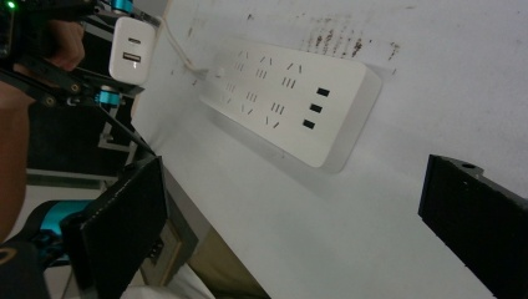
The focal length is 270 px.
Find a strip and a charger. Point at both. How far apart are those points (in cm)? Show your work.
Strip: at (289, 99), depth: about 24.0 cm
Charger: at (131, 50), depth: about 20.1 cm
Gap across the image: about 12.6 cm
Depth gap = 24.0 - 20.1 = 3.9 cm
Straight-line distance = sqrt(gap across the image^2 + depth gap^2) = sqrt(12.6^2 + 3.9^2) = 13.2 cm
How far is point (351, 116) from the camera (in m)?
0.20
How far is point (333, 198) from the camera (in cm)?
22.3
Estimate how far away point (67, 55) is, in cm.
26.0
